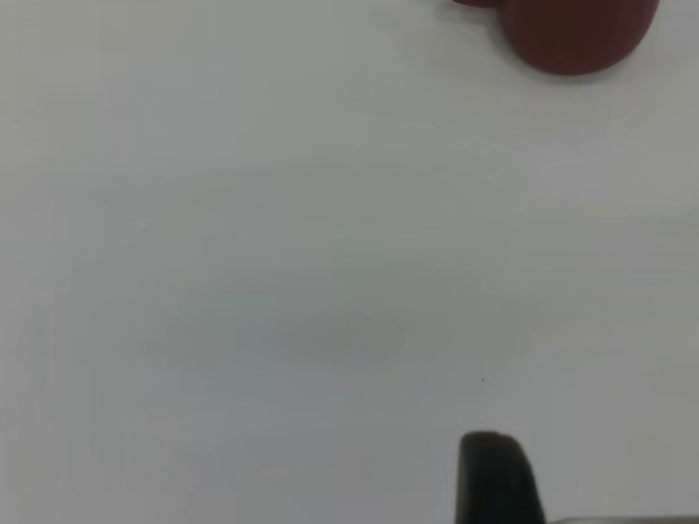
(1) Guess how far the spot at pixel (251, 74) is from the lens. Give it in centimetres.
Solution: 57.6
(2) Report the depth value at the spot at pixel (13, 159). Give it in centimetres.
Solution: 55.1
(3) How far does the spot at pixel (387, 135) lie from the point of view of this shot? Give it in centimetres.
Solution: 55.7
(4) What is the Euclidean distance between the spot at pixel (13, 159) and the spot at pixel (2, 138)? Give it in centimetres.
Solution: 1.7
(5) What's the distance to the spot at pixel (309, 391) from the camera position? Give it in centimetres.
Solution: 49.0
